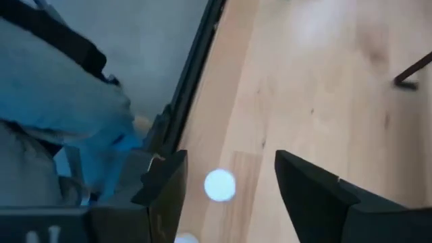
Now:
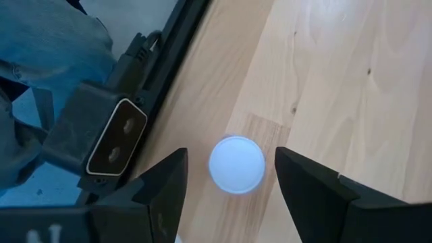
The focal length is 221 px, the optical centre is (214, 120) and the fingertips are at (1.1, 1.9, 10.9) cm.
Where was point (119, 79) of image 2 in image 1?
[149, 144]
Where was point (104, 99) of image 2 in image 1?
[144, 158]
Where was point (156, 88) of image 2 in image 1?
[170, 142]
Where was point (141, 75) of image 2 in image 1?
[161, 137]
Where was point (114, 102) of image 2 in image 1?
[150, 159]
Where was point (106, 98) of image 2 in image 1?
[145, 158]
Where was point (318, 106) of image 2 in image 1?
[279, 140]
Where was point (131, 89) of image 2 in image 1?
[157, 148]
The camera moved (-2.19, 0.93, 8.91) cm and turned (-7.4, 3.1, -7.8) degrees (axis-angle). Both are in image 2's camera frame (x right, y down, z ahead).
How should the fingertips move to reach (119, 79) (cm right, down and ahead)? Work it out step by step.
Match in image 1: (149, 144)
Lens distortion: small
Without the rotation = (149, 144) rotated by (7.4, -3.1, 7.8) degrees = (135, 106)
Disparity in y = 106 − 79 = 27 px
Pixels from centre = 106 − 120 = -14 px
Depth = (focal length × move down − pixels from centre × move ahead) / disparity = (221 × 0.93 − (-14) × 8.91) / 27 = (205.53 − (-124.74)) / 27 = 330.27 / 27 = 12.2 cm
Right of the camera = (x − centre x) × depth / focal length = (119 − 214) × 12.2 / 221 = -5.2 cm
Down from the camera = (y − centre y) × depth / focal length = (79 − 120) × 12.2 / 221 = -2.3 cm
From the fingertips = (right, down, depth) − fingertips = (-5.2, -2.3, 12.2) − (1.1, 1.9, 10.9) = (-6.3, -4.2, 1.3) cm
Is that point where the fingertips would close? no
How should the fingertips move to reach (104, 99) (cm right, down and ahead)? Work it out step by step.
Match in image 1: (144, 158)
Lens distortion: small
Without the rotation = (144, 158) rotated by (7.4, -3.1, 7.8) degrees = (129, 119)
Disparity in x = 129 − 104 = 25 px
Pixels from centre = 129 − 214 = -85 px
Depth = (focal length × move right − pixels from centre × move ahead) / disparity = (221 × (-2.19) − (-85) × 8.91) / 25 = (-483.99 − (-757.35)) / 25 = 273.36 / 25 = 10.9 cm
Right of the camera = (x − centre x) × depth / focal length = (104 − 214) × 10.9 / 221 = -5.4 cm
Down from the camera = (y − centre y) × depth / focal length = (99 − 120) × 10.9 / 221 = -1.0 cm
From the fingertips = (right, down, depth) − fingertips = (-5.4, -1.0, 10.9) − (1.1, 1.9, 10.9) = (-6.5, -2.9, 0.0) cm
Is that point where the fingertips would close? no
